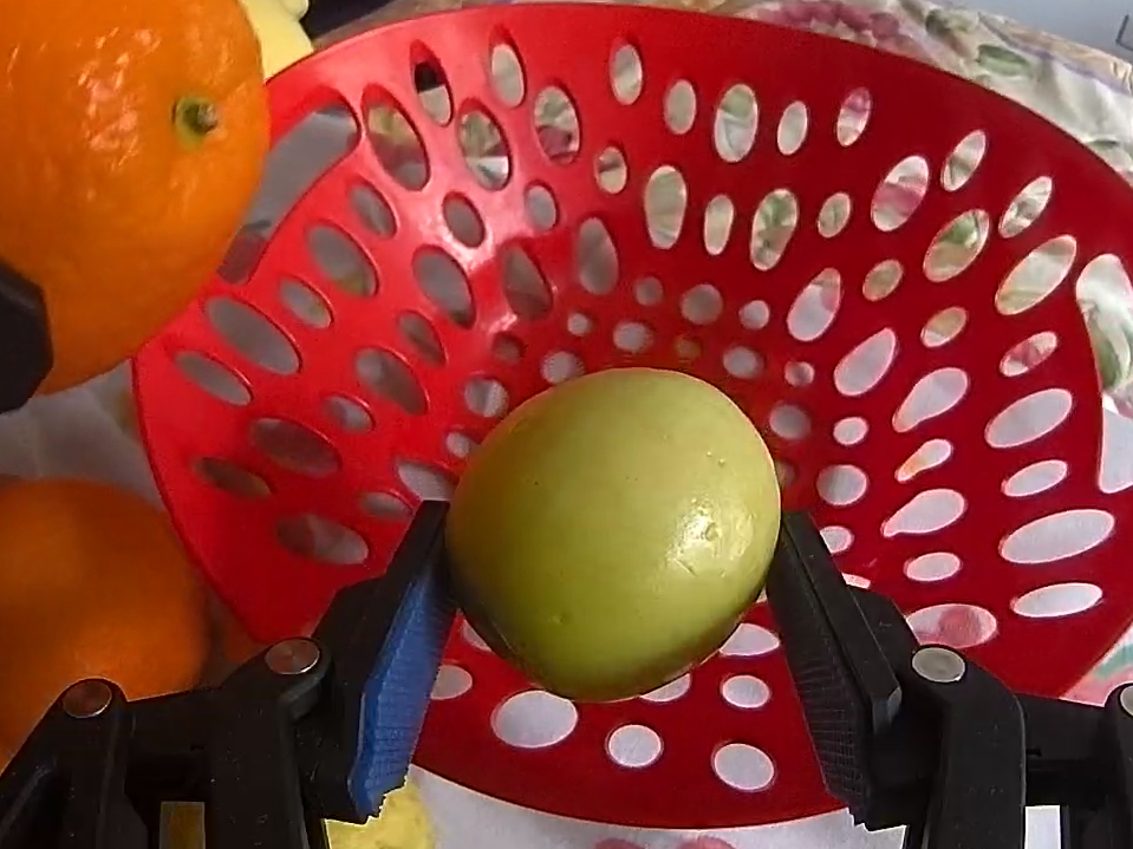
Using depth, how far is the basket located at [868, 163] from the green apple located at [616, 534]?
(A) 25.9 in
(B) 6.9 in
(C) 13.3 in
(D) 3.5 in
B
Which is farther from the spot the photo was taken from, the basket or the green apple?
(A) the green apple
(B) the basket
B
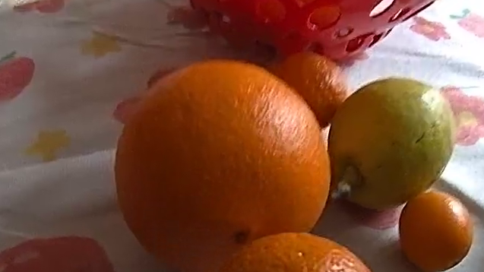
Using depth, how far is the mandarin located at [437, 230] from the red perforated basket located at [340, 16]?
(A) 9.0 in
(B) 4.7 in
B
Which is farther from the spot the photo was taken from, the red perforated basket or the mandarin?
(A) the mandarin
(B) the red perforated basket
B
